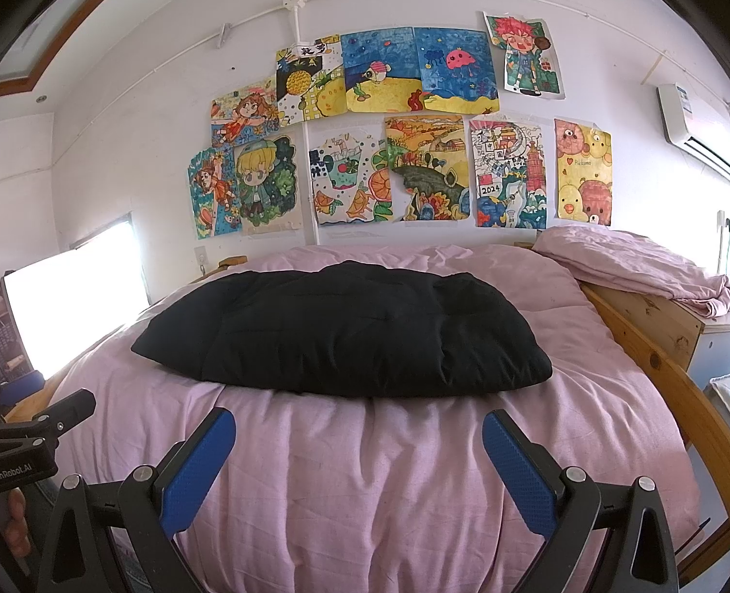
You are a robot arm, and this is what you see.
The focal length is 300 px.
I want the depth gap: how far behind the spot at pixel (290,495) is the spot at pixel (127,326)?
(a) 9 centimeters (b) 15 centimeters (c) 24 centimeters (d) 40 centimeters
c
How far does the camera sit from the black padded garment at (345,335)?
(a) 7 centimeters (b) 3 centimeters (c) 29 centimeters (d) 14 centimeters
c
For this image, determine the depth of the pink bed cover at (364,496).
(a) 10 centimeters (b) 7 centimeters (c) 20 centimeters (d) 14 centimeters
c
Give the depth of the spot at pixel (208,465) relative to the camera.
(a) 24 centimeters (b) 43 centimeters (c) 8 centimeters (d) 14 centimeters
c
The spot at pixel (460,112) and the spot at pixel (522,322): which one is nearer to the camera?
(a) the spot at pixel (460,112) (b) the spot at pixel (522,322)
b
